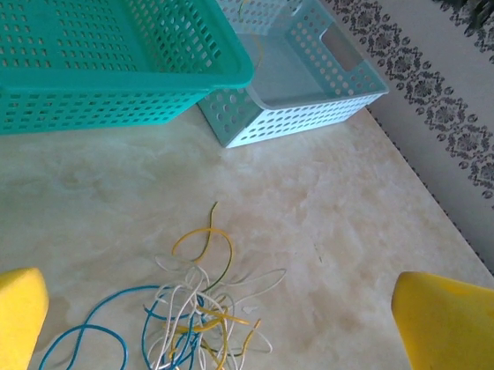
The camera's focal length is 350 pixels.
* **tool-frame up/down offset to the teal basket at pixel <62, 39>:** up 3.0 centimetres
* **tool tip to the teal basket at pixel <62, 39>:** 34.3 centimetres
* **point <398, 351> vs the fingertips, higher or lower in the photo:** lower
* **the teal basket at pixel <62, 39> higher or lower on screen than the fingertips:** higher
